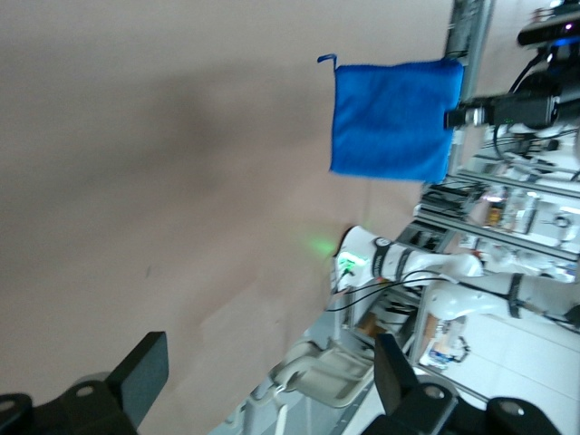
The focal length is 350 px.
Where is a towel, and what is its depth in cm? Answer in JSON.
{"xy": [390, 135], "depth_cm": 44.7}
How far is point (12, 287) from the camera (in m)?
0.421
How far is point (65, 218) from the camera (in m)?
0.447
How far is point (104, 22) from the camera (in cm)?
42.0
